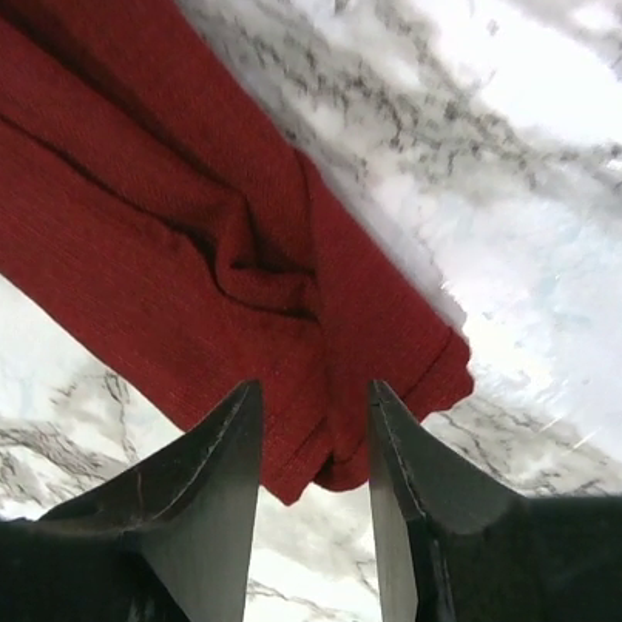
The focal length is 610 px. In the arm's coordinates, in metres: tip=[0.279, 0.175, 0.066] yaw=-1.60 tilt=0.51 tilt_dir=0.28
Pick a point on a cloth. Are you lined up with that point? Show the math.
Cloth: pixel (30, 87)
Going straight down, the gripper lands at: (331, 348)
Gap right in the image: about -0.078 m
Gap up in the image: about 0.072 m
Image right, in the arm's axes = (cos(yaw), sin(yaw)) = (cos(-1.60), sin(-1.60)) = (-0.029, -1.000)
Image up, in the arm's axes = (-sin(yaw), cos(yaw)) = (1.000, -0.029)
Move = gap right * image right + gap up * image up = -0.078 * (-0.029, -1.000) + 0.072 * (1.000, -0.029) = (0.074, 0.076) m
Target = tip + move = (0.279, 0.175) + (0.074, 0.076) = (0.353, 0.251) m
Distance to move = sqrt(0.074^2 + 0.076^2) = 0.106 m
Lined up (within 0.02 m)? 0.106 >= 0.02, so no
